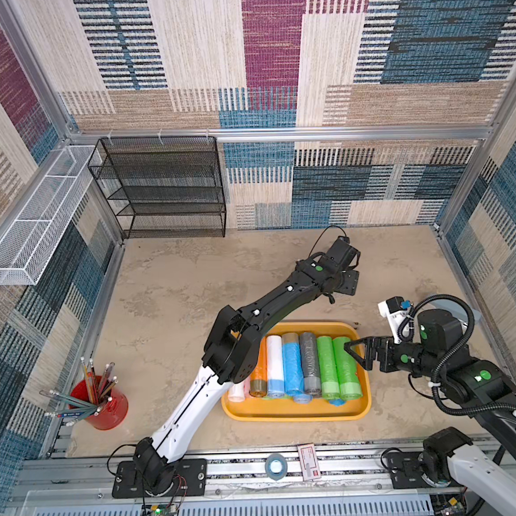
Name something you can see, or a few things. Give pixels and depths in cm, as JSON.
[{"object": "white blue-end trash bag roll", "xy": [274, 349], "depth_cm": 86.2}, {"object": "green roll beside white", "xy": [329, 380], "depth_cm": 80.6}, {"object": "tape roll on rail", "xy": [274, 475], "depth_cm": 74.0}, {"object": "red pen cup", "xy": [94, 398], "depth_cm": 78.8}]
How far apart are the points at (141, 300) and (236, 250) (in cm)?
35.2
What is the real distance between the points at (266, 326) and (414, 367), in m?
0.288
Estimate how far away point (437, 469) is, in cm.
66.7
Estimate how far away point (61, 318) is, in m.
0.920
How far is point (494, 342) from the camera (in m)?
1.005
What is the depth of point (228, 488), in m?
0.738
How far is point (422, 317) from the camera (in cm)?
60.6
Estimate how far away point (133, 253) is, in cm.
118.4
